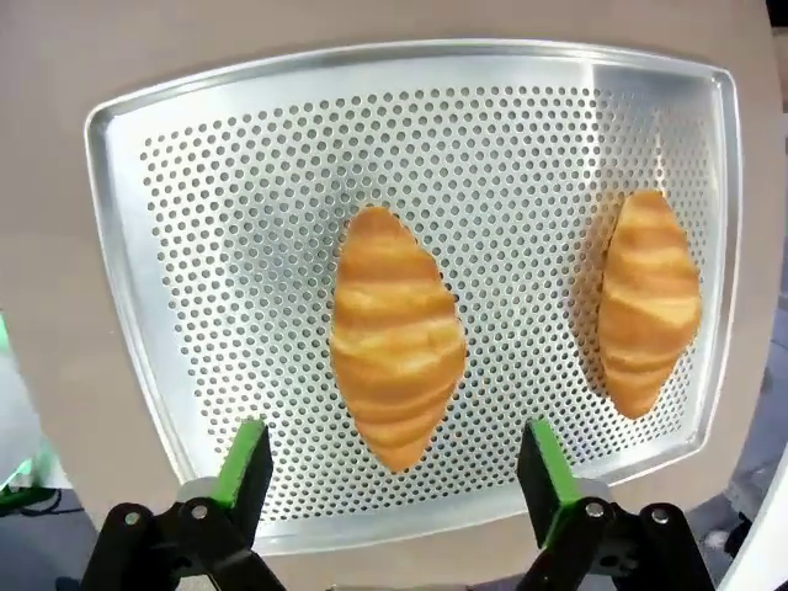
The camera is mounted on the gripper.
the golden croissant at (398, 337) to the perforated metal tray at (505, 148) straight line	5 inches
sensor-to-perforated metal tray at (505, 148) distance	9 inches
